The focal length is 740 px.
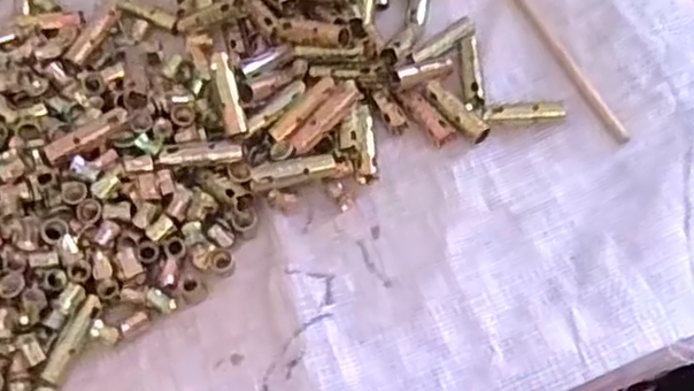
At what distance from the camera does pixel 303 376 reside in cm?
31.8

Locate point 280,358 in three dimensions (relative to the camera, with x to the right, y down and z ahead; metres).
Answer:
(-0.029, 0.072, 0.325)

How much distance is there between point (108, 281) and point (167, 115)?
0.087 m

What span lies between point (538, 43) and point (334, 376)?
0.209 metres

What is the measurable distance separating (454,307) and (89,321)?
16.5 cm

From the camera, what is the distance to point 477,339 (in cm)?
32.8

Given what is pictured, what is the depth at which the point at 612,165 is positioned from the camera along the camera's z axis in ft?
1.179

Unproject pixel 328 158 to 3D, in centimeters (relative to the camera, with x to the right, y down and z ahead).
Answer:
(-0.9, -1.8, 35.0)

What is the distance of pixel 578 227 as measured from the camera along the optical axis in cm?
34.7

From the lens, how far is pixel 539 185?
36.2 centimetres

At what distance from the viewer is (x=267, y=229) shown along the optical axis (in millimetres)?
354

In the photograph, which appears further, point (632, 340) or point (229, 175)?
point (229, 175)

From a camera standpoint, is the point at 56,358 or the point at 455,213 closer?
the point at 56,358

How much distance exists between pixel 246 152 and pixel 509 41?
155 millimetres

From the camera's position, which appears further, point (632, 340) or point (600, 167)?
point (600, 167)

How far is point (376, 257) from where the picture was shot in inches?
13.80

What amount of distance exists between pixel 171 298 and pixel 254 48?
0.143 meters

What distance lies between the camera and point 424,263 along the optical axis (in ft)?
1.142

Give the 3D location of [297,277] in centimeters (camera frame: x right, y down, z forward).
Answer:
(-2.3, 3.8, 34.2)

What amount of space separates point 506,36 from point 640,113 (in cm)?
8.2

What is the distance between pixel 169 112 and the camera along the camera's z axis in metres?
0.367
